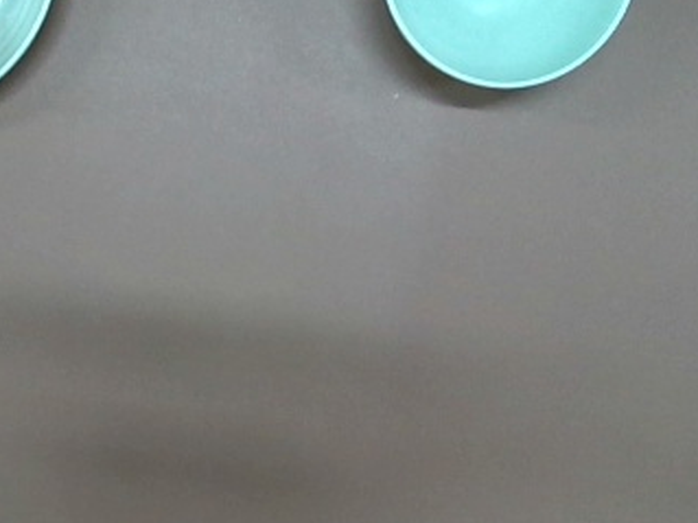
From the viewpoint of this photo, the surface at (x=68, y=27) is 48.4 cm away.
The direct distance between the surface at (x=429, y=180) and the surface at (x=506, y=47) works out to 8.5 cm.
The surface at (x=128, y=296) lies at roughly 50.3 cm from the camera.
In camera coordinates, the surface at (x=506, y=47) has a depth of 49.5 cm.
The surface at (x=425, y=158) has a depth from the camera of 51.6 cm.
The estimated distance from the surface at (x=110, y=467) to the surface at (x=128, y=296) is 10.9 cm.
The surface at (x=429, y=180) sits 51.7 cm from the camera.
